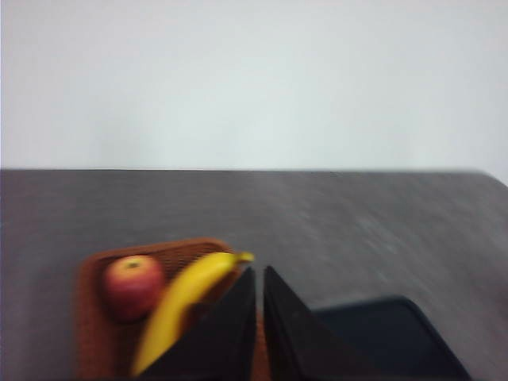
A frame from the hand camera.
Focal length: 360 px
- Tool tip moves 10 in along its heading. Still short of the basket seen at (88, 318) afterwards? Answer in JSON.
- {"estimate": false}
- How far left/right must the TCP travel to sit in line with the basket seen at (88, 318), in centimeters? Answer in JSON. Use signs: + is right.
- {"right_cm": -18.8}
